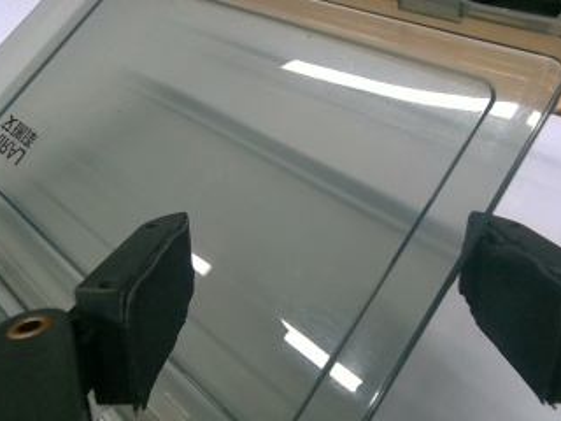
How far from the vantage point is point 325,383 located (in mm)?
105

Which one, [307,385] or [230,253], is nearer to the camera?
[307,385]

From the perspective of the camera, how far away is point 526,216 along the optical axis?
13.9 centimetres

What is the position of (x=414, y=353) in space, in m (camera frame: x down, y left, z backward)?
(0.042, -0.040, -0.111)

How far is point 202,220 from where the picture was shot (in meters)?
0.166

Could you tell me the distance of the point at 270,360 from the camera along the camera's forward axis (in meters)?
0.116

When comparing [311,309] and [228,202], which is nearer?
[311,309]

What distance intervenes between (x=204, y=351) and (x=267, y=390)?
0.98 inches

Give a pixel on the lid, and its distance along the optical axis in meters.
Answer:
(255, 185), 0.173 meters

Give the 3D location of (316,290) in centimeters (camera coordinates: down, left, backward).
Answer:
(2.8, -1.3, -13.2)

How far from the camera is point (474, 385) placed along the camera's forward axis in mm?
112

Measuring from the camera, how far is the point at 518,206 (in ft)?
0.460

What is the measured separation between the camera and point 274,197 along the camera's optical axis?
0.549 ft

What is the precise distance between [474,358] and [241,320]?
2.95 inches

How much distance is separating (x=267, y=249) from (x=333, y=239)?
1.04 inches

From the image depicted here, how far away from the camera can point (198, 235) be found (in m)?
0.161

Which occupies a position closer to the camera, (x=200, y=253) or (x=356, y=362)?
(x=356, y=362)
